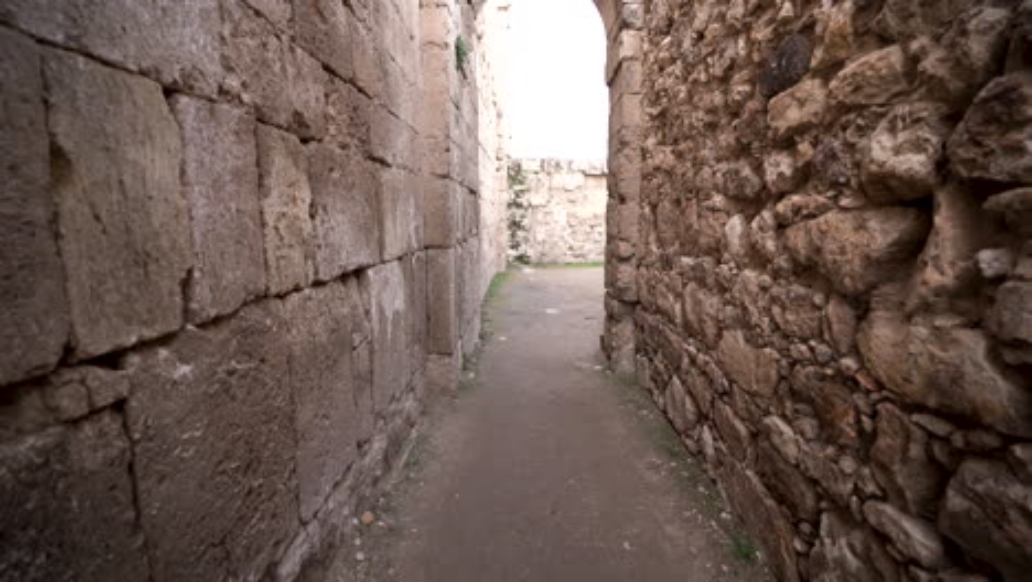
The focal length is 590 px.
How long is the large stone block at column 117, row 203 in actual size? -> 0.60 meters
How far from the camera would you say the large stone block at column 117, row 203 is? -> 1.27 meters
